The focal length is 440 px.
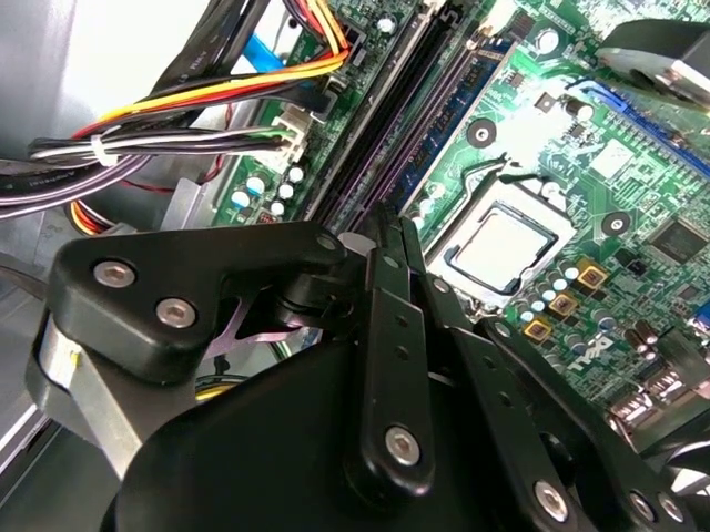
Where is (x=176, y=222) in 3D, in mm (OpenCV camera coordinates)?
(-86, -20, 213)

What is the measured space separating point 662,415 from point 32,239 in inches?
12.11

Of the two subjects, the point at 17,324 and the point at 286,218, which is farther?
the point at 286,218

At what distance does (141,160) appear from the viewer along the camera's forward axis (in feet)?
0.480

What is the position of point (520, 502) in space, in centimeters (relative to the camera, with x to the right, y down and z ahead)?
(2.5, 3.6, 6.5)

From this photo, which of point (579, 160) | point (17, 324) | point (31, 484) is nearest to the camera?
point (17, 324)

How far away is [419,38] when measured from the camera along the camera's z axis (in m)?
0.144

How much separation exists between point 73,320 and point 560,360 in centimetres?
22.8

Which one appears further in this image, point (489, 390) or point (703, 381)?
point (703, 381)

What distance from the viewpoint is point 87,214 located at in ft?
0.597

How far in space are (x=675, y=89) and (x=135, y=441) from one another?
0.145m

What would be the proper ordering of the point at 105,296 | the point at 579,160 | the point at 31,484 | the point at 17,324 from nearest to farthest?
the point at 105,296, the point at 17,324, the point at 579,160, the point at 31,484

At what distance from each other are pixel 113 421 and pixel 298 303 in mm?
53

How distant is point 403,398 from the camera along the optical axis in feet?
0.244

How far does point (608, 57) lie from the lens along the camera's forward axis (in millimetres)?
133

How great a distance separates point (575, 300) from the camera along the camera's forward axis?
0.680ft

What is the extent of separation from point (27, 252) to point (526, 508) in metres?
0.188

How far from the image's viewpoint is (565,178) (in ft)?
0.606

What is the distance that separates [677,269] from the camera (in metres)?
0.203

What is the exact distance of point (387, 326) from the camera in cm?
9.2

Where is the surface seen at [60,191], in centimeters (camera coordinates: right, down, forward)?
(-9.2, -2.2, 13.7)

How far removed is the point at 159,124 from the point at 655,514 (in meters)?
0.154

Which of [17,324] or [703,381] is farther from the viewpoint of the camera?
[703,381]
